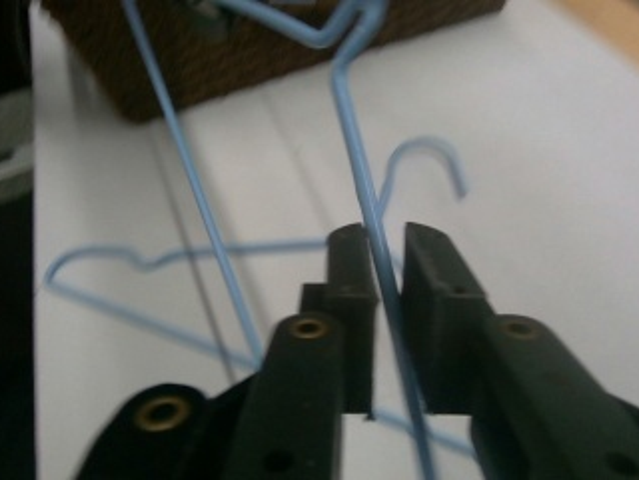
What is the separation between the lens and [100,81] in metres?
0.339

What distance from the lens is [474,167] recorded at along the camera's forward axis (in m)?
0.314

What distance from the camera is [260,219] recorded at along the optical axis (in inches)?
12.31

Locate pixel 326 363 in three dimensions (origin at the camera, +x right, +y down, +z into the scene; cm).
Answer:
(0.1, 1.7, 6.1)

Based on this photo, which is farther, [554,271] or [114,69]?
[114,69]

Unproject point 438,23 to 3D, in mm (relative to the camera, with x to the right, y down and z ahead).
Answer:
(111, -201, 395)

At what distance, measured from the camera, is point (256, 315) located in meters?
0.274

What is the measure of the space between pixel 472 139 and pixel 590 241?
0.371ft

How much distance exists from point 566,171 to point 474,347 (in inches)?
11.27

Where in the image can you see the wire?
(362,171)

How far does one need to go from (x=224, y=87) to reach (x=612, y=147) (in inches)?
12.30

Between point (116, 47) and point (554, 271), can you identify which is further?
point (116, 47)

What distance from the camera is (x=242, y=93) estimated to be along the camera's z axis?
387 mm

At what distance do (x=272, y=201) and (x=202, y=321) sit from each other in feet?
0.323

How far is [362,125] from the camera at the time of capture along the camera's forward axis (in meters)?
0.350

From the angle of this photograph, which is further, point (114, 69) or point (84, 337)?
point (114, 69)

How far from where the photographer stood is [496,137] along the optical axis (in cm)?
32.7

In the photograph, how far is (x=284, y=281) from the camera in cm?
28.4
